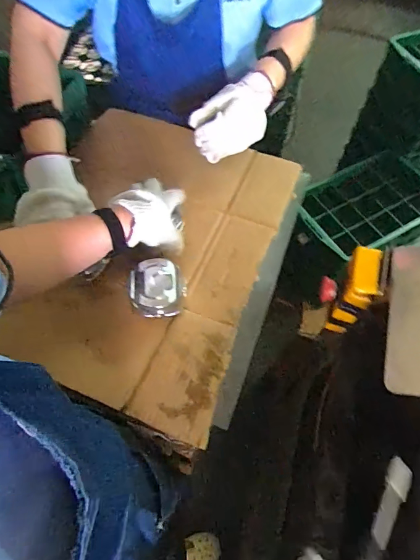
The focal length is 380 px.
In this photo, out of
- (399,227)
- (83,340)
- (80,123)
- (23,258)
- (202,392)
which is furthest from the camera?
(399,227)

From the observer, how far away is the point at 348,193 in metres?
1.49

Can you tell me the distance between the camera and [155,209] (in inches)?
21.50

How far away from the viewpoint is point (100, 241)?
48.7cm

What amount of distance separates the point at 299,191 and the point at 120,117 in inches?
16.07

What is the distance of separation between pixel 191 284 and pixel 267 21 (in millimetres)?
509

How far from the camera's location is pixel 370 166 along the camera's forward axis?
1.46 m

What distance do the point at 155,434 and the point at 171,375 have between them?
0.267 feet

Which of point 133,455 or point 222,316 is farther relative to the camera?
point 222,316

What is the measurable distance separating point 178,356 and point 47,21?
55.3 centimetres

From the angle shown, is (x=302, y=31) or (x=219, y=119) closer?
(x=219, y=119)

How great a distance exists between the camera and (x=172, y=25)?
0.69 metres

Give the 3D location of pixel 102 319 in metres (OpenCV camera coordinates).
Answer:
(-0.171, 0.063, 0.613)

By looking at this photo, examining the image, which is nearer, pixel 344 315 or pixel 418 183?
pixel 344 315

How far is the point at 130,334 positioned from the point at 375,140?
1362 mm

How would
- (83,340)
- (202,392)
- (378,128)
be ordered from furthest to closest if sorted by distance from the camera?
1. (378,128)
2. (83,340)
3. (202,392)

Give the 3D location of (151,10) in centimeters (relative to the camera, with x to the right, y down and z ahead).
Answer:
(-10.5, -47.8, 68.0)

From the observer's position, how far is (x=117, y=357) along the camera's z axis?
0.60m

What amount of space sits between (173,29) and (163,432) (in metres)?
0.69

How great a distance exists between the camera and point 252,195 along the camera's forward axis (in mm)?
807

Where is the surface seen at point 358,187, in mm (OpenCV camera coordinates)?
(571, -355, 1474)

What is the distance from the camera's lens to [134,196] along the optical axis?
1.821ft

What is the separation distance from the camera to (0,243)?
441mm
